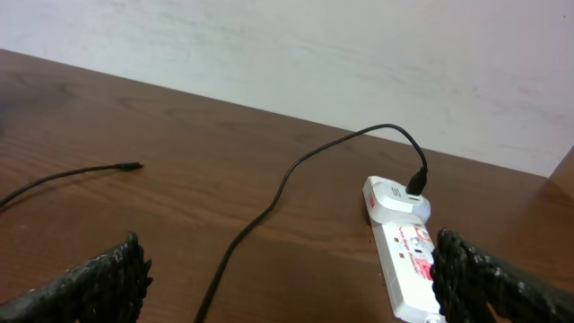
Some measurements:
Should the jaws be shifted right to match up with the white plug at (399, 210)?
Yes.
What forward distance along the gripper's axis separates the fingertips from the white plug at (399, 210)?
21.3 centimetres.
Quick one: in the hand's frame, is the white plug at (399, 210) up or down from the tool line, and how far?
Down 12.3 centimetres.
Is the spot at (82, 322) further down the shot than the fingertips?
Yes.
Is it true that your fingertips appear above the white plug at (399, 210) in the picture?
No.
